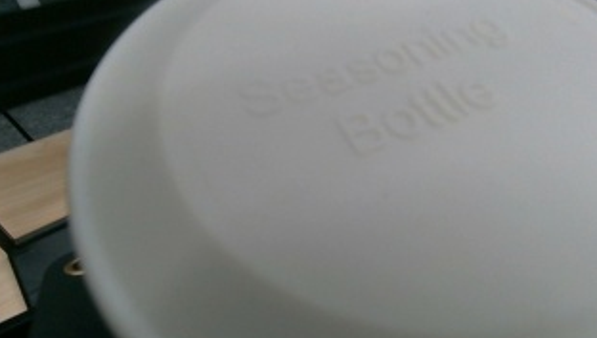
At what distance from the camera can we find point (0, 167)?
414 millimetres

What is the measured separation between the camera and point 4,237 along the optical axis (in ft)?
1.196

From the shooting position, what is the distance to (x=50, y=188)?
1.342 feet

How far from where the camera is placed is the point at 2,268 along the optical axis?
357 millimetres

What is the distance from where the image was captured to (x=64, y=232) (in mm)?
384

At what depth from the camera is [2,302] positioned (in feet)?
1.119

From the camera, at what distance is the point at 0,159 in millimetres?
420

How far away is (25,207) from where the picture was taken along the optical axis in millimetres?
392
